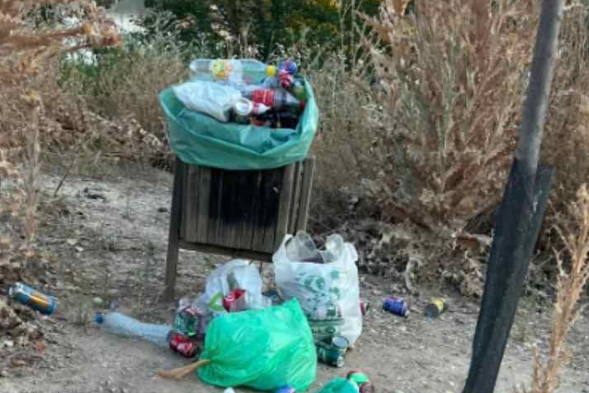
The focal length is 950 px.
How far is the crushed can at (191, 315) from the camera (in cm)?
415.6
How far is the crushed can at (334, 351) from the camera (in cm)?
426.6
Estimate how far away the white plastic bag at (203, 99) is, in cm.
434.4
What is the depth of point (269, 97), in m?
4.457
